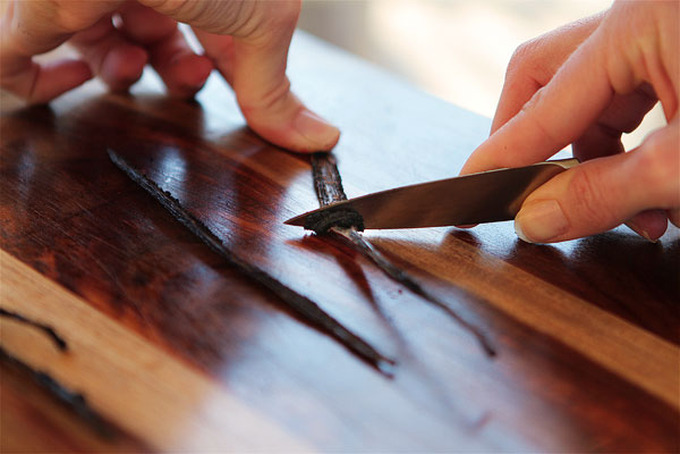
Input: What is the distance between the knife located at (441, 200) and the split vanilla bean located at (261, 275), measured point to point? Round it.
Output: Straight line: 0.06 m.
Input: What's the range from the camera to the split vanilla bean located at (261, 275)? Round it.
Output: It's about 0.26 m away.
Input: i need the depth for the knife located at (441, 200)
Round it.
Output: Depth: 0.28 m.
